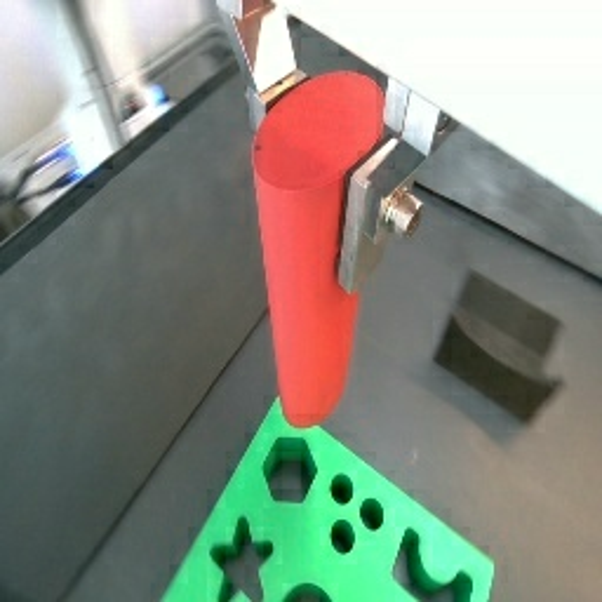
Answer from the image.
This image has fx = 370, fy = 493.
Determine whether point (445, 584) is positioned at a distance of less than 140 millimeters from the camera.
no
So how far away from us is point (41, 52) in this picture? Measure in mm.
709
Estimate depth: point (109, 525). Measure in mm.
379
Report the depth value at point (351, 172). Measure in mm.
123
